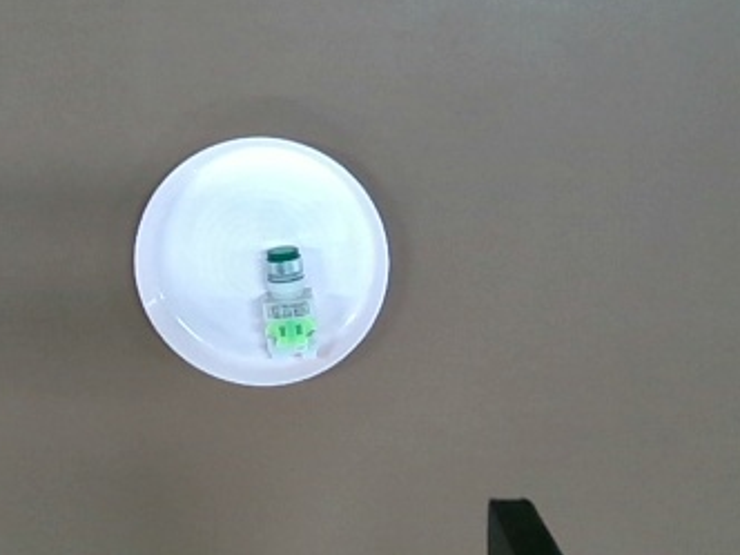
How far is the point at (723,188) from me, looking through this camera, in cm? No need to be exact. About 64 cm
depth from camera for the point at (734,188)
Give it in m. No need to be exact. About 0.64 m
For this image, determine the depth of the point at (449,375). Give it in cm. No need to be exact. About 67 cm
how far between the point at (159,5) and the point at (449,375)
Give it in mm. About 347 mm
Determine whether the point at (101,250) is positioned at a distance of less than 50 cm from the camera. No
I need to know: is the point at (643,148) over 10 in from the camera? Yes
